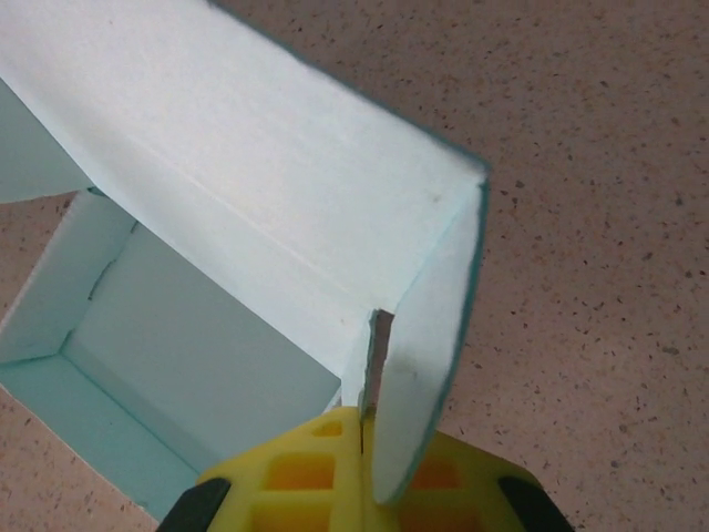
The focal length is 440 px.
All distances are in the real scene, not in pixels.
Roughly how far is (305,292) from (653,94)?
21.4 centimetres

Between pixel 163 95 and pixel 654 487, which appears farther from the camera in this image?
pixel 654 487

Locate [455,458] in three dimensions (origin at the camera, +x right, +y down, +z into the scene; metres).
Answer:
(0.016, 0.030, 0.069)

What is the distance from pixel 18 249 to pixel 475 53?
0.285m

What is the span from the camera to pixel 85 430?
21.0cm

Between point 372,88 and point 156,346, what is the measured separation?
18.2 centimetres

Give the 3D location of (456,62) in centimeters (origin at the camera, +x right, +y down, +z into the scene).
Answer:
(5.5, -11.4, 23.5)

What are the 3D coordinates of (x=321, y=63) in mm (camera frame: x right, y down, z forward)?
(-19, -117, 244)

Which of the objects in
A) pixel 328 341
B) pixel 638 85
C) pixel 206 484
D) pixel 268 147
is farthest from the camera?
pixel 638 85

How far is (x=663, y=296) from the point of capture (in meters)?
0.211

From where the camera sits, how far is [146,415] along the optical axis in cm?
22.7

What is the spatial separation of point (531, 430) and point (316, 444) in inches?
6.82

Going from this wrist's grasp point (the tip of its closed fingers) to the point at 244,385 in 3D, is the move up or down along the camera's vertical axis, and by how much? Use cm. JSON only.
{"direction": "down", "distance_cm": 2.4}

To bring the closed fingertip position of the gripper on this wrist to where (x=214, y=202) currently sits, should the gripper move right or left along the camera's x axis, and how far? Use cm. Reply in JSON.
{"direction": "left", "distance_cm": 4.2}

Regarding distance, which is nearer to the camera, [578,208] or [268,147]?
[268,147]

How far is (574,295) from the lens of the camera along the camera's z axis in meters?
0.216

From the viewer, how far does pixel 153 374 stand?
22.8 centimetres

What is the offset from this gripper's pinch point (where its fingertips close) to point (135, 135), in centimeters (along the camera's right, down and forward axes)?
(-6.3, -7.2, 2.8)

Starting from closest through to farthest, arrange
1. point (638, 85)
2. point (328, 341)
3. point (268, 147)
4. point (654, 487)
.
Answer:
point (268, 147) → point (328, 341) → point (654, 487) → point (638, 85)

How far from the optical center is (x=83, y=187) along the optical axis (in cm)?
18.8

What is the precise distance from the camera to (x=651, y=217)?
21.6 cm

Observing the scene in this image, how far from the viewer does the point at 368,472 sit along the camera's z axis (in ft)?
0.213

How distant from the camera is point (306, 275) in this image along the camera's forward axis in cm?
12.4

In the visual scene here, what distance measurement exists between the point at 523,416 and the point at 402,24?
0.219m

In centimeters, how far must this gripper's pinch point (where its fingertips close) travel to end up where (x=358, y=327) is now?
4.3

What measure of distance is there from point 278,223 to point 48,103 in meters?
0.097

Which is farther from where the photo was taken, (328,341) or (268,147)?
(328,341)
